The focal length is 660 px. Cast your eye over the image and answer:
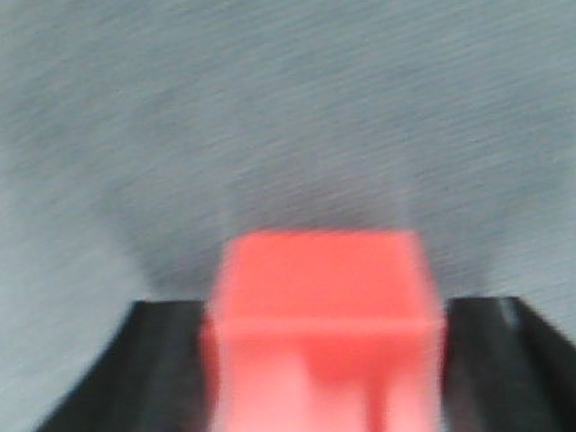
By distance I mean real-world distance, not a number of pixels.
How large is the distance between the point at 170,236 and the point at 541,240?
74 millimetres

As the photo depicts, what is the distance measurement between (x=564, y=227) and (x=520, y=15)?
43mm

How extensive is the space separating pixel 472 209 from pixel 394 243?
0.055ft

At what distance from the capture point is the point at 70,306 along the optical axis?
0.464 ft

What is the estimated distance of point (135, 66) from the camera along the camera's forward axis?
11.9 cm

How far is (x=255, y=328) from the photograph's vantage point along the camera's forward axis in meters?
0.10

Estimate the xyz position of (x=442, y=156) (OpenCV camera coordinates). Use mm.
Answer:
(29, -11, 124)

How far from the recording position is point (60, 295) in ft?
0.46

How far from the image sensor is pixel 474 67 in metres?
0.12

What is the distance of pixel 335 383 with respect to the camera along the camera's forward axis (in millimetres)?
100

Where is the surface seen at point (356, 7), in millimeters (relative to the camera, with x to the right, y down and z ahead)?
(12, -37, 113)

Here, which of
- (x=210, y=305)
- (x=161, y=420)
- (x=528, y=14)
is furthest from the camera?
(x=210, y=305)

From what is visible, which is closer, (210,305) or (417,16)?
(417,16)

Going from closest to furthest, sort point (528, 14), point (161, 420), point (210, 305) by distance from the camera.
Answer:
point (161, 420) < point (528, 14) < point (210, 305)

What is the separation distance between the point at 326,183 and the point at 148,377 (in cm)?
5.2

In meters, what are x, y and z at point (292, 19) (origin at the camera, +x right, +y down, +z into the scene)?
(0.001, -0.035, 0.115)

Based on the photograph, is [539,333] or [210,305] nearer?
[539,333]

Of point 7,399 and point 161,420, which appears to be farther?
point 7,399

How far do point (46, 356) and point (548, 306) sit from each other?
0.11 m

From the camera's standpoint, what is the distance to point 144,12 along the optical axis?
0.12 m

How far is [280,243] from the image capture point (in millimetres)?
128

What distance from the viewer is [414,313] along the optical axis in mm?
101
